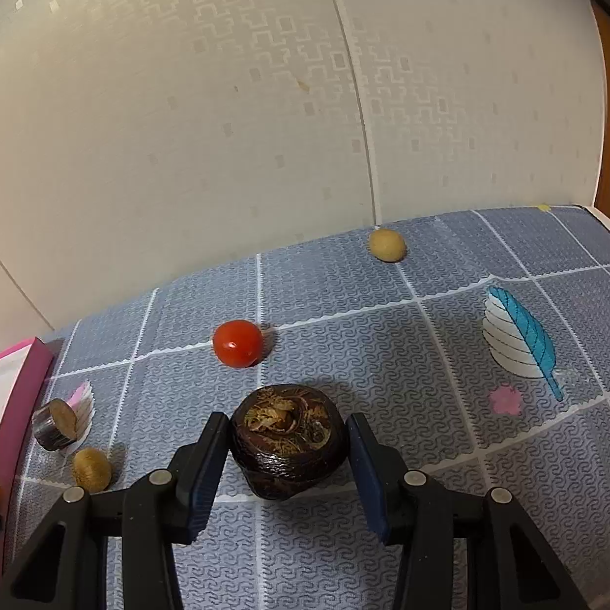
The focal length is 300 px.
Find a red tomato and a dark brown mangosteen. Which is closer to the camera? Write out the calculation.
Red tomato: at (238, 342), depth ≈ 16.5 cm
Dark brown mangosteen: at (289, 442), depth ≈ 10.3 cm
Depths: 10.3 < 16.5
Answer: dark brown mangosteen
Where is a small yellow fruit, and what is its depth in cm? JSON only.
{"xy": [387, 246], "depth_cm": 19.7}
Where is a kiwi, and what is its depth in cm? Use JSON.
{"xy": [92, 470], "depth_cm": 13.1}
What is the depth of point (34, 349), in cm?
22.3
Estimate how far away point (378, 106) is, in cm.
17.4
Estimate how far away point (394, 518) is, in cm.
6.5
